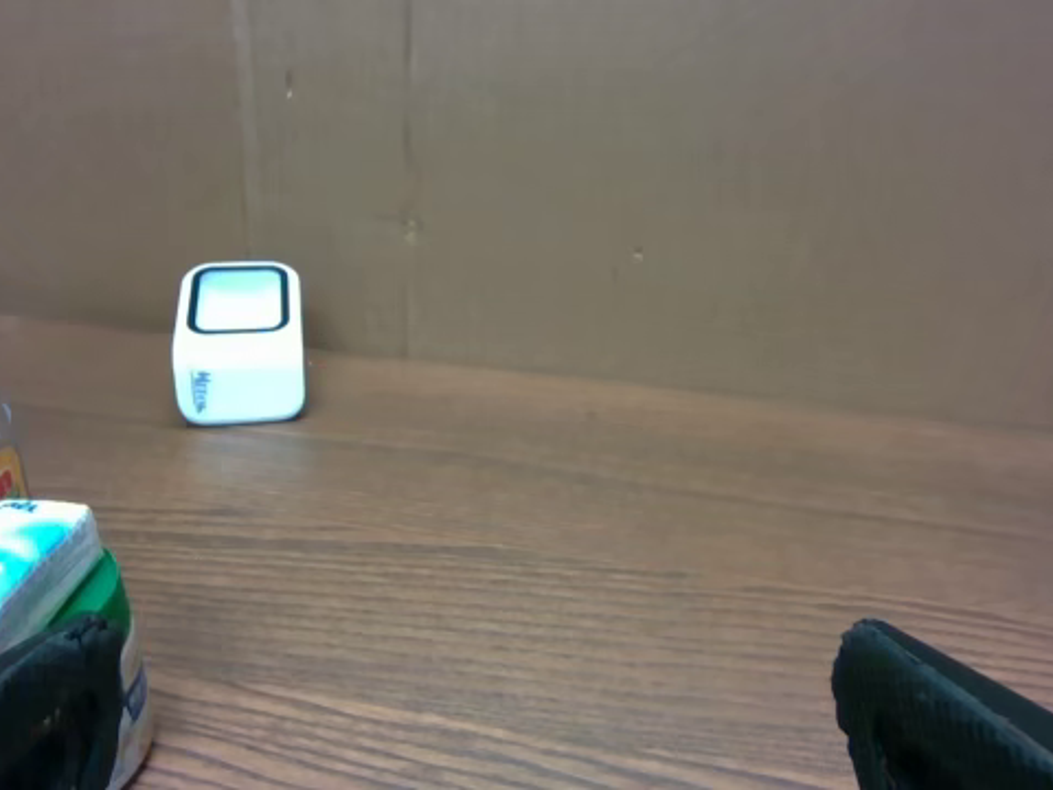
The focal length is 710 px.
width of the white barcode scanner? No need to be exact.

87 millimeters

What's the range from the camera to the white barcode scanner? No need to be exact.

508 millimeters

